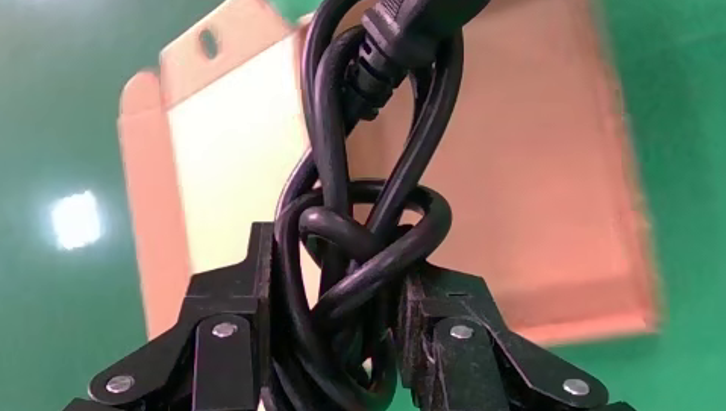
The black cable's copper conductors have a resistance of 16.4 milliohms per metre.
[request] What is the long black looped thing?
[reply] It is a black power cable tied in a bundle.
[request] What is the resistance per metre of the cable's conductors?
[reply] The conductors have a resistance of 16.4 milliohms per metre.
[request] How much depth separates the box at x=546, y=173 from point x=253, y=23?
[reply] 89 millimetres more distance.
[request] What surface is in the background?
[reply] A smooth, shiny green surface
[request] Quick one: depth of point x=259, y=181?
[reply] Estimated at 522 millimetres.
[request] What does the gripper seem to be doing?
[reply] Moving a bundled cable, perhaps packing it
